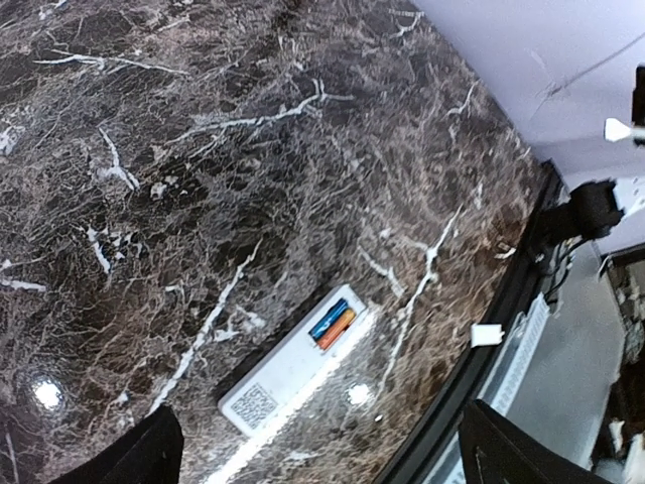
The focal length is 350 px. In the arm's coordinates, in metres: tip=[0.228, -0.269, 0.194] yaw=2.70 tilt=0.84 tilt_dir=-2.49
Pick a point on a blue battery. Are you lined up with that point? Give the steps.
Blue battery: pixel (326, 323)
Going straight down, the gripper lands at: (214, 378)
Error right in the picture ≈ 0.086 m
Error up in the picture ≈ 0.046 m
Picture right, in the arm's axes = (cos(yaw), sin(yaw)) = (cos(2.70), sin(2.70)) = (-0.904, 0.427)
Picture up, in the arm's axes = (-sin(yaw), cos(yaw)) = (-0.427, -0.904)
Move = error right × picture right + error up × picture up = 0.086 × (-0.904, 0.427) + 0.046 × (-0.427, -0.904) = (-0.097, -0.005) m
Target = tip + move = (0.228, -0.269) + (-0.097, -0.005) = (0.131, -0.274) m
Distance to move = √((-0.097)² + (-0.005)²) = 0.097 m
Lined up (within 0.02 m)? 0.097 ≥ 0.02, so no
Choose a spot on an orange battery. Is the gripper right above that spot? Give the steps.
Orange battery: pixel (348, 317)
Going straight down, the gripper lands at: (214, 378)
Error right in the picture ≈ 0.108 m
Error up in the picture ≈ 0.052 m
Picture right, in the arm's axes = (cos(yaw), sin(yaw)) = (cos(2.70), sin(2.70)) = (-0.904, 0.427)
Picture up, in the arm's axes = (-sin(yaw), cos(yaw)) = (-0.427, -0.904)
Move = error right × picture right + error up × picture up = 0.108 × (-0.904, 0.427) + 0.052 × (-0.427, -0.904) = (-0.120, -0.001) m
Target = tip + move = (0.228, -0.269) + (-0.120, -0.001) = (0.108, -0.270) m
Distance to move = √((-0.120)² + (-0.001)²) = 0.120 m
Lined up (within 0.02 m)? 0.120 ≥ 0.02, so no
